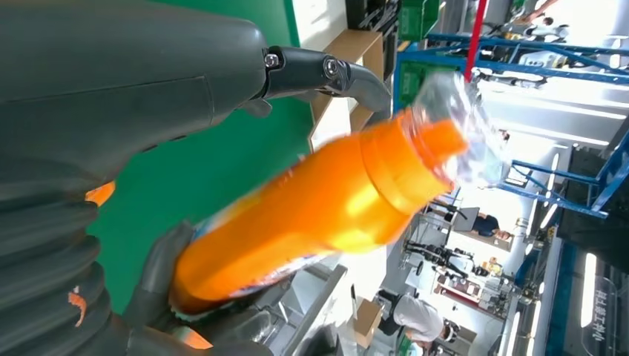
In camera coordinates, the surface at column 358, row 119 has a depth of 37 in.
